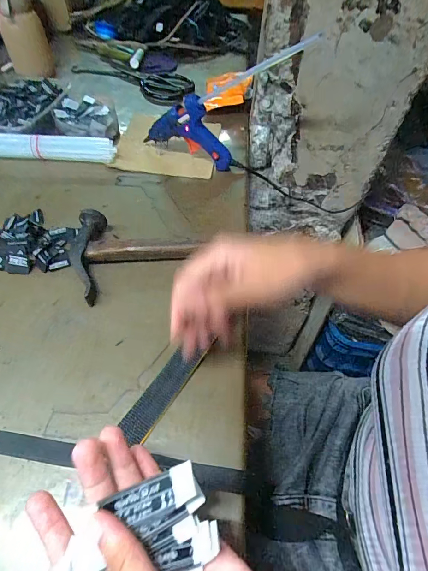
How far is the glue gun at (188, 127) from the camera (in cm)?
48.1
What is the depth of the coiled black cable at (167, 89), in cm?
65.2
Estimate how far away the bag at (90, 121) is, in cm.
53.4
